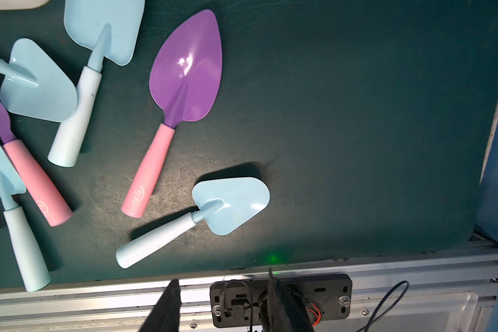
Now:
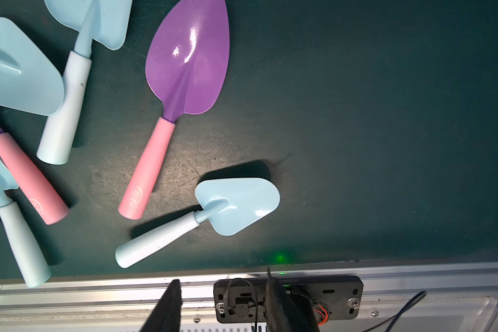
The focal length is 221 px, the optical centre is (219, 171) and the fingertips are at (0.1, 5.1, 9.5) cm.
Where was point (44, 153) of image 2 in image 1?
[55, 156]
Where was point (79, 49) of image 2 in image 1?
[91, 64]
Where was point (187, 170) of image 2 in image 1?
[185, 173]
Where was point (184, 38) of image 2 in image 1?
[183, 55]
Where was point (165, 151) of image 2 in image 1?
[165, 155]
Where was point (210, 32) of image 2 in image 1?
[205, 50]
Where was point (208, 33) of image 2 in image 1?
[203, 51]
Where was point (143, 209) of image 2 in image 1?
[143, 209]
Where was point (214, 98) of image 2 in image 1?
[209, 106]
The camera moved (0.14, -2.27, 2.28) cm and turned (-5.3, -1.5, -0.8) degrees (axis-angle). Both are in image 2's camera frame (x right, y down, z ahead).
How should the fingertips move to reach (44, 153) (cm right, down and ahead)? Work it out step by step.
Same point in image 1: (55, 156)
Lens distortion: small
Corrected for the turn = (55, 156) rotated by (5.3, 1.5, 0.8) degrees = (62, 134)
Disparity in y = 134 − 153 = -19 px
Pixels from centre = 134 − 171 = -37 px
Depth = (focal length × move down − pixels from centre × move ahead) / disparity = (221 × (-2.27) − (-37) × 2.28) / (-19) = (-501.67 − (-84.36)) / (-19) = -417.31 / (-19) = 22.0 cm
Right of the camera ≈ -17.6 cm
Down from the camera ≈ -1.6 cm
From the fingertips = (right, down, depth) − fingertips = (-17.6, -1.6, 22.0) − (0.1, 5.1, 9.5) = (-17.7, -6.7, 12.5) cm
Would the fingertips close on that exact spot? no
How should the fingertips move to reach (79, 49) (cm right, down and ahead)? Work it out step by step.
Same point in image 1: (91, 64)
Lens distortion: small, but non-square pixels can throw off triangulation
Depth ≈ 19.5 cm
Right of the camera ≈ -12.5 cm
Down from the camera ≈ -10.0 cm
From the fingertips = (right, down, depth) − fingertips = (-12.5, -10.0, 19.5) − (0.1, 5.1, 9.5) = (-12.6, -15.1, 10.0) cm
Would the fingertips close on that exact spot? no
